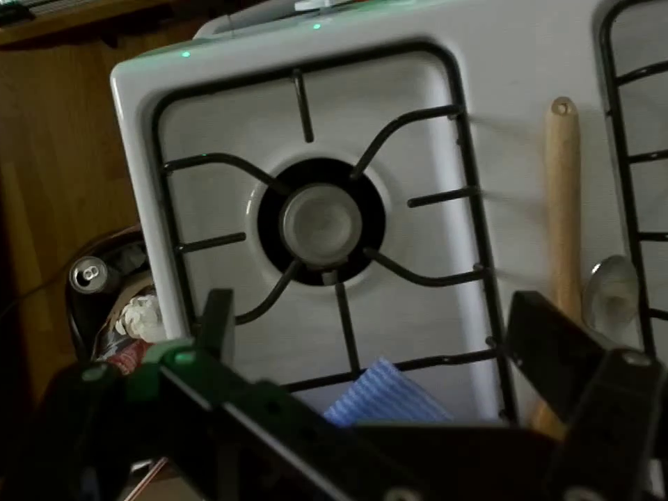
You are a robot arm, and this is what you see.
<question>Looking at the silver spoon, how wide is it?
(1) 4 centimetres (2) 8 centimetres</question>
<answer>1</answer>
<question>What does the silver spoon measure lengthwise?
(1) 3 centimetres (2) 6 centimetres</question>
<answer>2</answer>
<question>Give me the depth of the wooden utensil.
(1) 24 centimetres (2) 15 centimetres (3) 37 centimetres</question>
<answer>3</answer>
